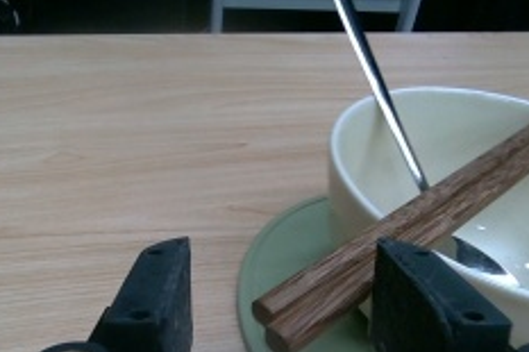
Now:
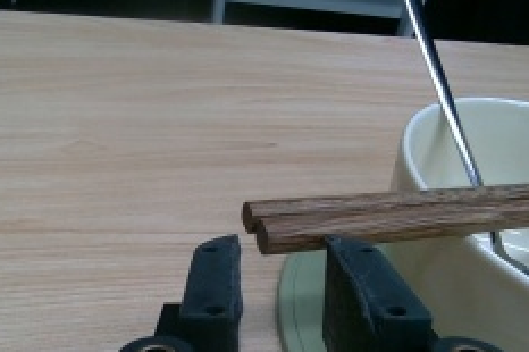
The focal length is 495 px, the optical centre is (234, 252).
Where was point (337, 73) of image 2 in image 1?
[311, 73]
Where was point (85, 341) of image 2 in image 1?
[59, 332]
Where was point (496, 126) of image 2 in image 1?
[436, 113]
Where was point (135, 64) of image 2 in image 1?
[115, 78]
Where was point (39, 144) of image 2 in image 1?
[23, 157]
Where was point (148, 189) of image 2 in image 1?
[123, 193]
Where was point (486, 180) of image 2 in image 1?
[433, 164]
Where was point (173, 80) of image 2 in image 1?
[151, 90]
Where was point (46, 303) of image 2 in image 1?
[25, 300]
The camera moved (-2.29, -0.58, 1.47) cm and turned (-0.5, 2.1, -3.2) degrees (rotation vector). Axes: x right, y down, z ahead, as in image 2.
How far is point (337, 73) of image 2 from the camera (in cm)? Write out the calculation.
Match in image 1: (311, 73)
Lens distortion: small
Corrected for the turn = (311, 73) rotated by (0.5, -2.1, 3.2) degrees = (303, 73)
Shift in x = 303 − 337 = -34 px
Pixels from centre = 303 − 234 = 69 px
Depth = (focal length × move right − pixels from centre × move ahead) ÷ shift = (495 × (-2.29) − 69 × 1.47) ÷ (-34) = (-1133.55 − 101.43) ÷ (-34) = -1234.98 ÷ (-34) = 36.3 cm
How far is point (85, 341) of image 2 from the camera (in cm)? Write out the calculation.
Match in image 1: (59, 332)
Lens distortion: small
Corrected for the turn = (59, 332) rotated by (0.5, -2.1, 3.2) degrees = (34, 318)
Shift in x = 34 − 85 = -51 px
Pixels from centre = 34 − 234 = -200 px
Depth = (focal length × move right − pixels from centre × move ahead) ÷ shift = (495 × (-2.29) − (-200) × 1.47) ÷ (-51) = (-1133.55 − (-294)) ÷ (-51) = -839.55 ÷ (-51) = 16.5 cm
